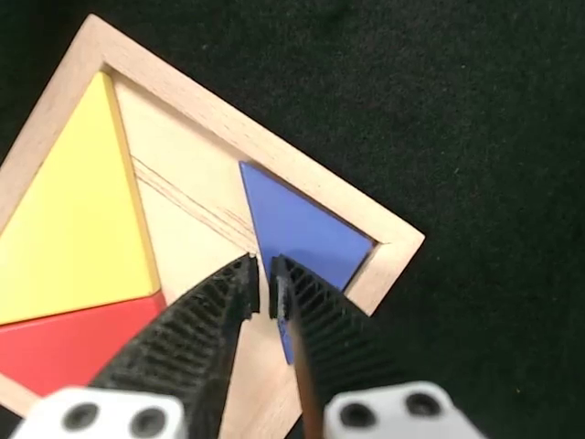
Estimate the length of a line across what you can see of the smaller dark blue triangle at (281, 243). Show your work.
Physical size ≈ 2.6 cm
Edge pixels: (265, 270), (308, 201)
Size in the image = √((308 − 265)² + (270 − 201)²) = 81 px
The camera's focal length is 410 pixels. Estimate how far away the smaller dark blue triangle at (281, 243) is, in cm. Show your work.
Distance = focal length × physical size ÷ size in the image = 410 × 2.6 ÷ 81 = 13.2 cm
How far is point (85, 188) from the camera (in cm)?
13.2
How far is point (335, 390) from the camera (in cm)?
8.2
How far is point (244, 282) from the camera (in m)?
0.117
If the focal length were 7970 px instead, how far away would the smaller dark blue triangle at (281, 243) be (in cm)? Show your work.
Distance = focal length × physical size ÷ size in the image = 7970 × 2.6 ÷ 81 = 255.8 cm
